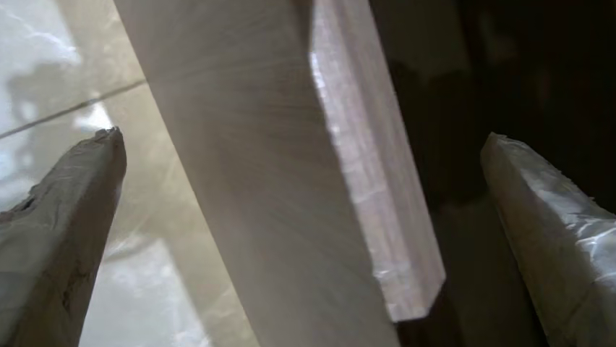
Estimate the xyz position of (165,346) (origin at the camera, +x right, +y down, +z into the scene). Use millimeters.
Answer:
(-158, 192, 507)

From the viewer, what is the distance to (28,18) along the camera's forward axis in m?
0.414

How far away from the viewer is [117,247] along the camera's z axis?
474 mm

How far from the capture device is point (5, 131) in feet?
1.376

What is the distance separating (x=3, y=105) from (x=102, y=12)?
0.127m

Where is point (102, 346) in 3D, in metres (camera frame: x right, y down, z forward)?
(-0.220, 0.185, 0.482)

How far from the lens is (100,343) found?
0.481 m

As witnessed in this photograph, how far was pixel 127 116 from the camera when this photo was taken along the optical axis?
18.01 inches

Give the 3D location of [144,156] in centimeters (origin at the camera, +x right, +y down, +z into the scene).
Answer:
(-16.8, -1.7, 46.9)

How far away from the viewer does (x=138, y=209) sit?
474 millimetres

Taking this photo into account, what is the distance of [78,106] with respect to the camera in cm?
44.2

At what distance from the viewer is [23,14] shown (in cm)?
41.2

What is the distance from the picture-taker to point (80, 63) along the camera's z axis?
43.5cm
